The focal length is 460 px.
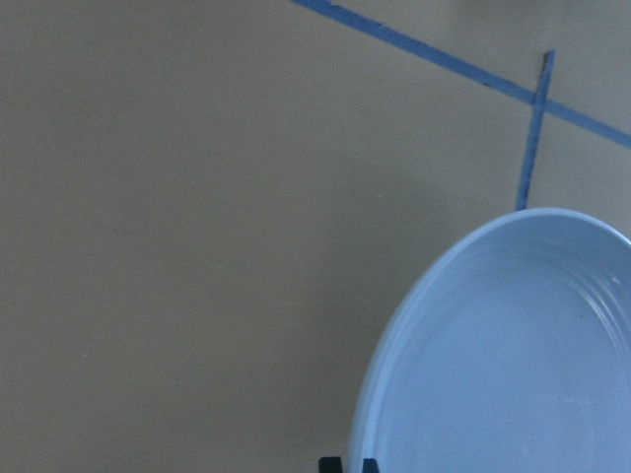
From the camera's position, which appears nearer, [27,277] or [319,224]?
[27,277]

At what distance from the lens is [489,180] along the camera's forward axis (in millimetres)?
314

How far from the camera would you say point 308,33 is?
0.27m

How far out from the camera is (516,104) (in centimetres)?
32.2

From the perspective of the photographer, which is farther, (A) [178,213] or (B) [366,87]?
(B) [366,87]

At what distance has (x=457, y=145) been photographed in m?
0.30

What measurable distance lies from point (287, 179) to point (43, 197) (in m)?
0.12

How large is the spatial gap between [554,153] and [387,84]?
0.14m

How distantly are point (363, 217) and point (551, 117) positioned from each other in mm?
169

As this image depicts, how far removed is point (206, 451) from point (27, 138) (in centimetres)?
18.5

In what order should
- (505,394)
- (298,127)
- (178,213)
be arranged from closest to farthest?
(505,394) → (178,213) → (298,127)

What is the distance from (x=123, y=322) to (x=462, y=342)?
0.17 metres

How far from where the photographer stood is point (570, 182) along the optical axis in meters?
0.34

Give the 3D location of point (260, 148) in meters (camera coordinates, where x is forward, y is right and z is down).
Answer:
(0.260, -0.031, -0.052)

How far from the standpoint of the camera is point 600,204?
0.35m

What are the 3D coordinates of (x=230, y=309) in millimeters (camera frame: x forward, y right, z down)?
(253, -47, 39)

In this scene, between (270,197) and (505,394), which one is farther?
(270,197)

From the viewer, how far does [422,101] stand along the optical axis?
0.30 m

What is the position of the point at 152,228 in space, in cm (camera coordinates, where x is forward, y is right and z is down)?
(24.0, -8.6, -0.6)

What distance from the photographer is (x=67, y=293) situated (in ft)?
0.74

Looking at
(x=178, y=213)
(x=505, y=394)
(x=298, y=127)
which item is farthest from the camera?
(x=298, y=127)

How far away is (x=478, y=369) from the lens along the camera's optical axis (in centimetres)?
21.5

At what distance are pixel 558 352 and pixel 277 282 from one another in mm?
151
